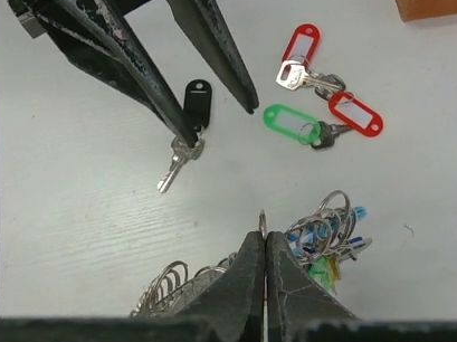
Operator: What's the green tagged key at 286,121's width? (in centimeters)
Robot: approximately 2.3 centimeters
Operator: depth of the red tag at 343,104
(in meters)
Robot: approximately 0.352 meters
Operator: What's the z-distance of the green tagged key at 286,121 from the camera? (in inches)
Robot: approximately 13.8 inches
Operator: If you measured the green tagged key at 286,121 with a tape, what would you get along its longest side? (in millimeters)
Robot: approximately 48 millimeters
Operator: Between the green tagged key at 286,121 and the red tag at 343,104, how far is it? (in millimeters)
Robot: approximately 48 millimeters
